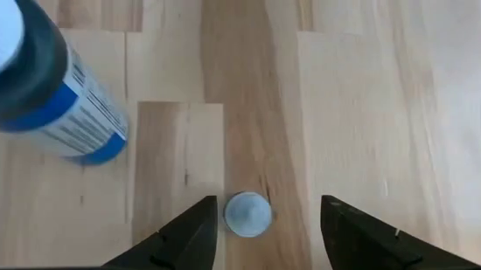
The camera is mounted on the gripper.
Down or up in the picture: which way must the small capped bottle at (247, 213) go to end up at the larger blue bottle at (44, 87)?
A: down B: up
Answer:
B
in this photo, which way does the larger blue bottle at (44, 87) have to slide to end up at the small capped bottle at (247, 213): right or left?
A: right B: left
Answer:
A
Okay, so there's the small capped bottle at (247, 213). Is the larger blue bottle at (44, 87) farther from the camera than that, or closer?
A: farther B: closer
Answer:
B
